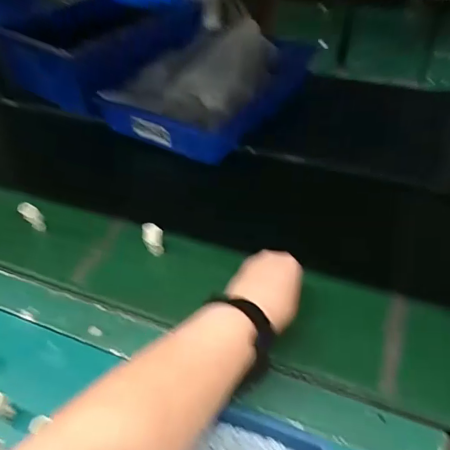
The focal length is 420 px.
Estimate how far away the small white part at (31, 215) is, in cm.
63.3
